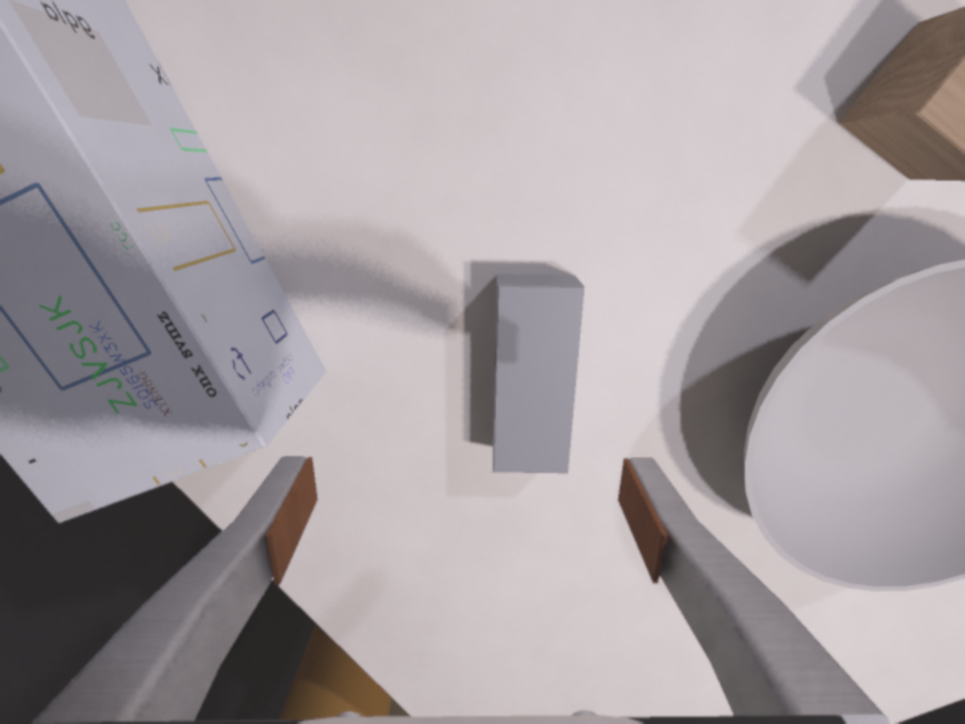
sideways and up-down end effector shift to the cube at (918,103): right: 16.0 centimetres, up: 11.1 centimetres
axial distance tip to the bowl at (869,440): 9.5 centimetres
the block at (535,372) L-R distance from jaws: right: 3.0 centimetres
